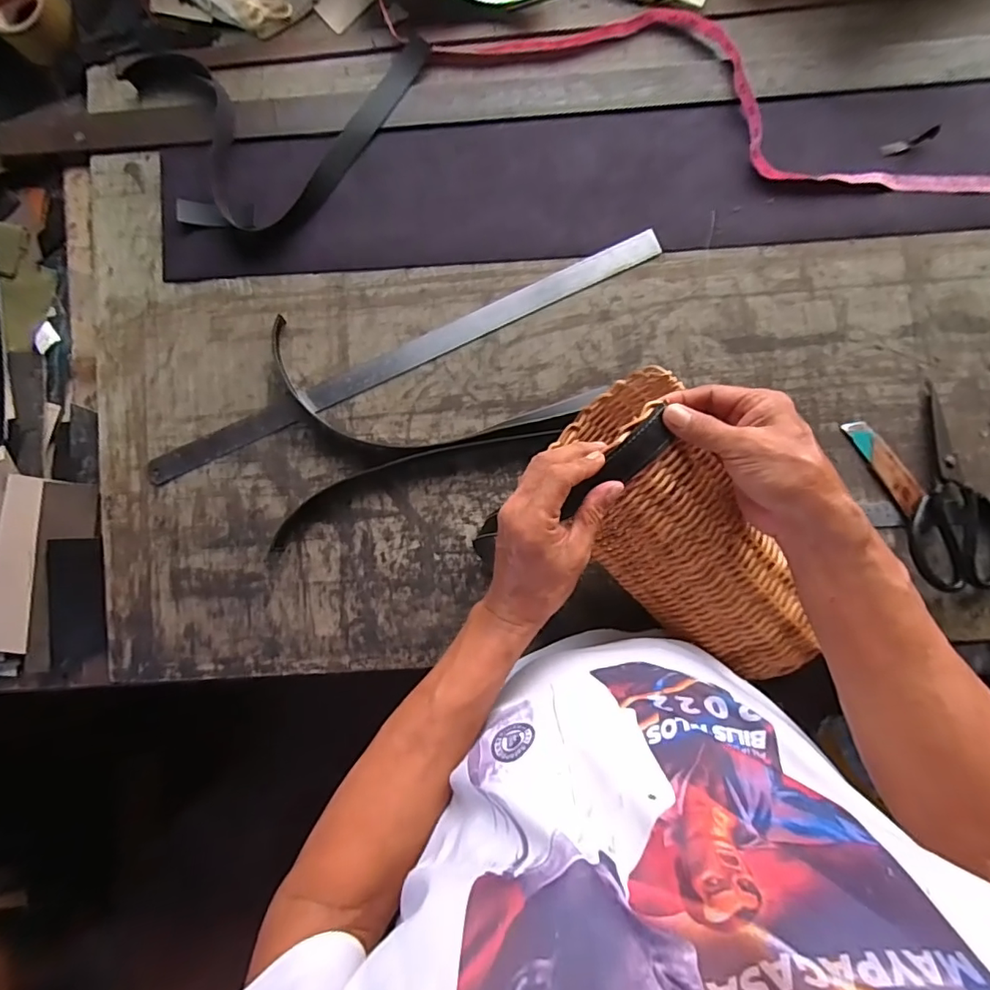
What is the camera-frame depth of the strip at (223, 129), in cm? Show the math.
Opposite edges: (119, 75), (429, 58)
Actual size across the view ≈ 34.7 cm
Size in the image = √((429 - 119)² + (75 - 58)²) = 310 px
Focal length ≈ 520 px
Depth = focal length · actual size / size in the image = 520 · 34.7 / 310 = 58.2 cm
